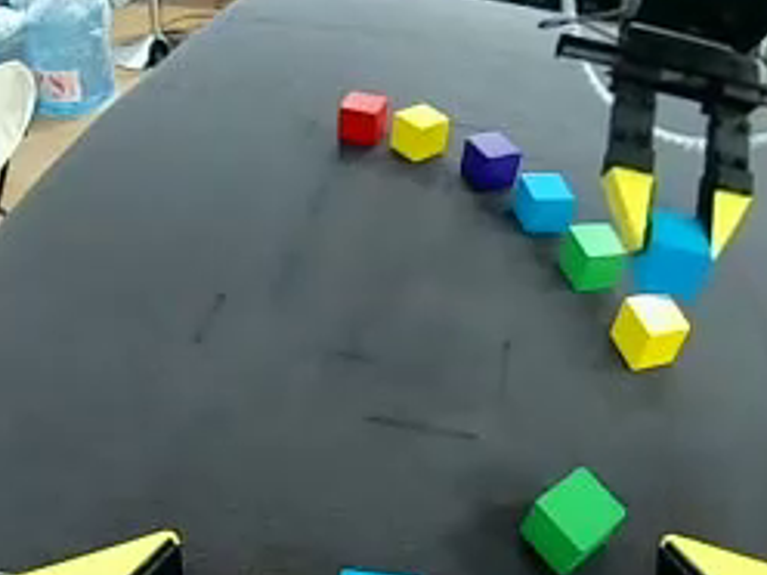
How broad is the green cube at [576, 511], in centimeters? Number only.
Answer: 4.0
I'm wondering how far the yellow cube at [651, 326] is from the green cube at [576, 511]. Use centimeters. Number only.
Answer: 12.8
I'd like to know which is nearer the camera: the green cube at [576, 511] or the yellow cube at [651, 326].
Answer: green cube
